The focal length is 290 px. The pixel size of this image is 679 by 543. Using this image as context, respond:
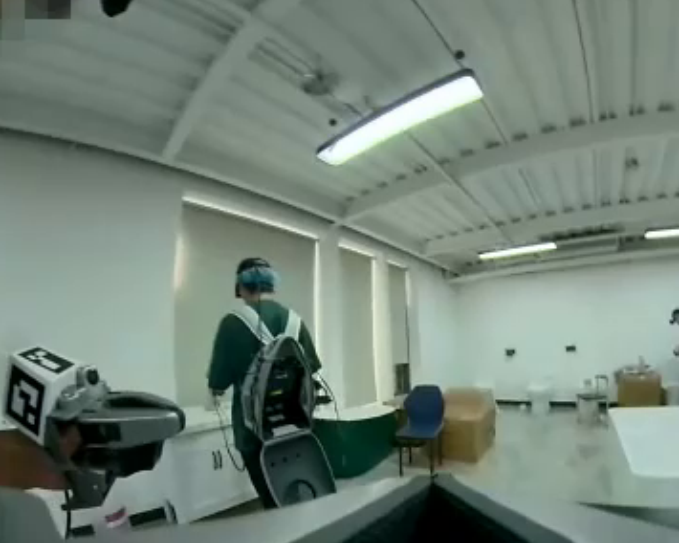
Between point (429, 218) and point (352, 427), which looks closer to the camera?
point (352, 427)

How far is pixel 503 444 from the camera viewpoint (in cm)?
276.6

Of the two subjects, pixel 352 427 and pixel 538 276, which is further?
pixel 538 276

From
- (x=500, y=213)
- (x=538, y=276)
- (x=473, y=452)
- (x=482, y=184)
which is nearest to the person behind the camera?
(x=473, y=452)

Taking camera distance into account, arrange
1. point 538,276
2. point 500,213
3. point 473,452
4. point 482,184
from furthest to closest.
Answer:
point 538,276, point 500,213, point 482,184, point 473,452

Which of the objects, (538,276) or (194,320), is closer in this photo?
(194,320)

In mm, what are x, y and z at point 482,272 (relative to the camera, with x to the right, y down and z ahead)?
(2488, -51, 4711)

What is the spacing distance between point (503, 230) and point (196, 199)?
3848 millimetres

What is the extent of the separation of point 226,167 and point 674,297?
630.4 cm

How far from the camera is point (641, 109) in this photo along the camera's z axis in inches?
55.03

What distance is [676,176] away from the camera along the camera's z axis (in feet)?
6.087

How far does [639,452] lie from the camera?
0.818 meters

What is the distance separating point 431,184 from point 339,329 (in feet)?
6.621

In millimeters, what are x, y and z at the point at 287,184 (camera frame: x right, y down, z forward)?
(-553, -906, 3174)

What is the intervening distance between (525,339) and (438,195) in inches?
126.64

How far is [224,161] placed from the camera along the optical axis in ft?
8.926

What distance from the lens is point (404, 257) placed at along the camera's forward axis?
493.4 cm

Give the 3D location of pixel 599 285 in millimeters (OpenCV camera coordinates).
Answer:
(4294, 48, 3615)

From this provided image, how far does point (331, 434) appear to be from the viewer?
8.513ft

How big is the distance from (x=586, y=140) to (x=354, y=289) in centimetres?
329.5

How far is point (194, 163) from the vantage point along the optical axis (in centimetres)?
251.3

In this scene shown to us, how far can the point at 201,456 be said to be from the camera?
1.784 meters

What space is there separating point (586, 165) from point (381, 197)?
87.62 inches
